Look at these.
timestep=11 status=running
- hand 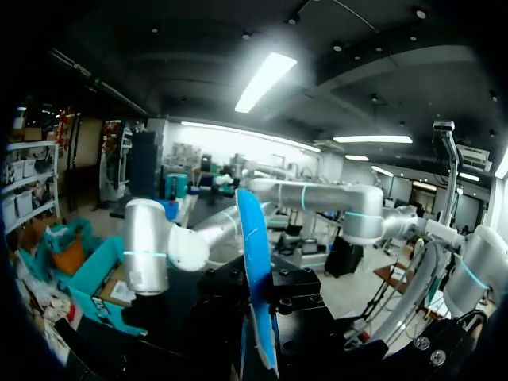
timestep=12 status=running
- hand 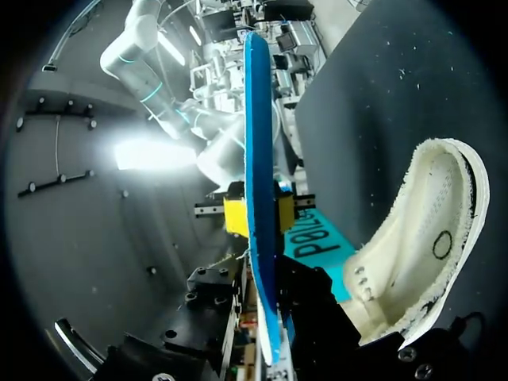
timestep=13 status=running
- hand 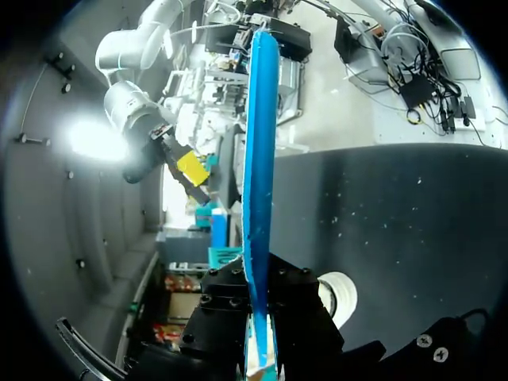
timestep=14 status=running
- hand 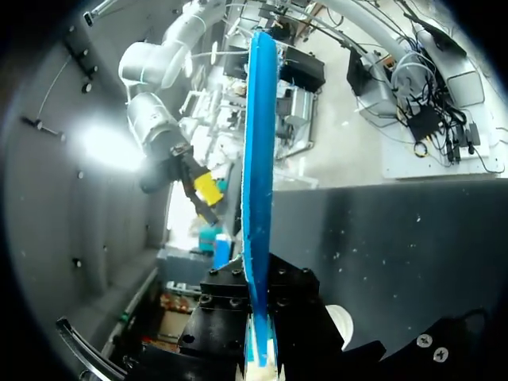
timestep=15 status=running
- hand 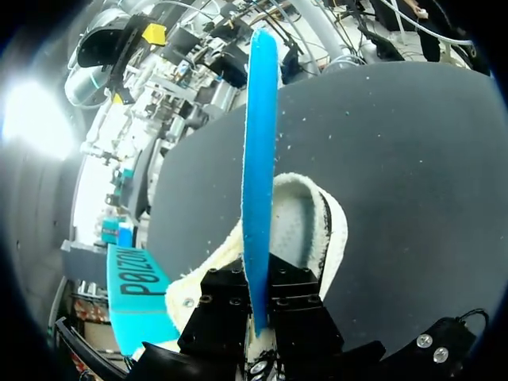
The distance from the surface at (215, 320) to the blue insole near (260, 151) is 0.08 m.
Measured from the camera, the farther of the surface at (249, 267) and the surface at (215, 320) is the surface at (249, 267).
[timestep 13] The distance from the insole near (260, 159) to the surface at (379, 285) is 0.20 m.
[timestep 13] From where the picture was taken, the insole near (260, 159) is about 0.07 m away.
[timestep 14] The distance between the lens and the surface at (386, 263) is 0.14 m.
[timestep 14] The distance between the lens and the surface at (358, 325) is 0.14 m.
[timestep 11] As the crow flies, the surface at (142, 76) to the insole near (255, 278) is 4.53 m.
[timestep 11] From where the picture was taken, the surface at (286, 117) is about 5.43 m away.
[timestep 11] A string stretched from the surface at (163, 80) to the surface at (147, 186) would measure 3.56 m.
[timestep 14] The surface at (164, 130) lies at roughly 0.27 m from the camera.
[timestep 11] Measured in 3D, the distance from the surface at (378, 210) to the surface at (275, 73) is 1.90 m.
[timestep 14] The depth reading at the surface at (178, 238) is 5.50 m.
